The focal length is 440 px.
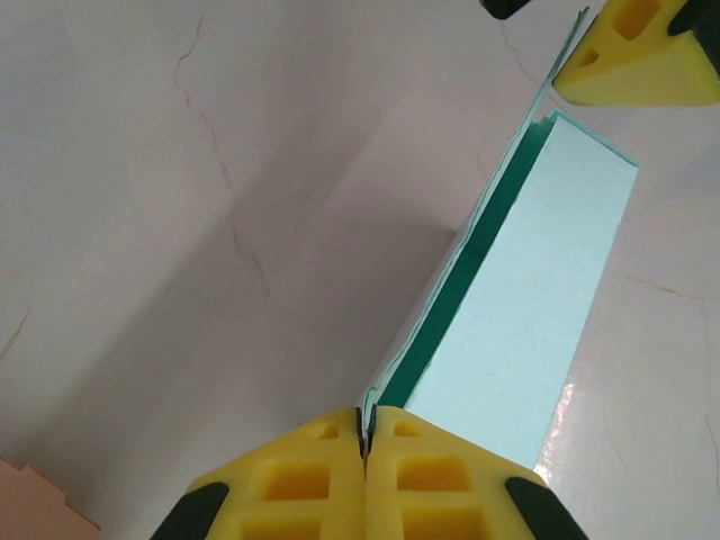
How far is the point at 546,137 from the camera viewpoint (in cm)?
16.5

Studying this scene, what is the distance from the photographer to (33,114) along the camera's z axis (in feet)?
0.83

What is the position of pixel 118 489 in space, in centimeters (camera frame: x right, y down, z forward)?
(-10.0, 9.1, 18.1)

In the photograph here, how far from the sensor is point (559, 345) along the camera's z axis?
130 mm

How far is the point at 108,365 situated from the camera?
0.20m

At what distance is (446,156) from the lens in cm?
29.8

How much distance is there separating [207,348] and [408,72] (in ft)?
0.80

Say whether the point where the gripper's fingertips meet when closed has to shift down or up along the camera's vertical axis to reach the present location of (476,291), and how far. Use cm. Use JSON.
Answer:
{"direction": "up", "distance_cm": 2.8}

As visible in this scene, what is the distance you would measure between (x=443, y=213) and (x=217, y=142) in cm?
14.5

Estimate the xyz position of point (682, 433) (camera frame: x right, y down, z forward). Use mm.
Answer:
(176, 90, 240)

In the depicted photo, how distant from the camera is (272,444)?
75 mm

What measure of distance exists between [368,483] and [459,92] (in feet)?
1.05

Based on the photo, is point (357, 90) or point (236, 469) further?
point (357, 90)

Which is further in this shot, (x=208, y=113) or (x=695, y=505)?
(x=208, y=113)

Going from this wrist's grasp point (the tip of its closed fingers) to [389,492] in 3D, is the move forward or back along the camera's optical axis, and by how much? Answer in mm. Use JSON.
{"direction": "back", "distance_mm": 33}

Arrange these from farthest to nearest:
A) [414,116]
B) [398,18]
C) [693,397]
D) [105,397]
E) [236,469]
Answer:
[398,18] → [414,116] → [693,397] → [105,397] → [236,469]

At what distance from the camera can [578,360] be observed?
0.814ft

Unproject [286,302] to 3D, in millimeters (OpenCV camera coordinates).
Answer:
(-39, 17, 231)

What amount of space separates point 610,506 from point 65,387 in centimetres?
26.3

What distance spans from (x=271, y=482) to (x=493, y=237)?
0.354 feet

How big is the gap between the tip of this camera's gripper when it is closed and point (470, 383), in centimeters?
3.8

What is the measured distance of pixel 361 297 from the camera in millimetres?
240

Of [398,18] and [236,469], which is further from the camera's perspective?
[398,18]

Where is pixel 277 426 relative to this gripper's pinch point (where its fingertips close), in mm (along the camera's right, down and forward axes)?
(-40, 38, 110)

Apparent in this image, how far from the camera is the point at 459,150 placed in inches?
11.92

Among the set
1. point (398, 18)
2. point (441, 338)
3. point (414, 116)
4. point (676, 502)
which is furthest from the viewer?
point (398, 18)

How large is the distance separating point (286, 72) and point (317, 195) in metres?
0.10
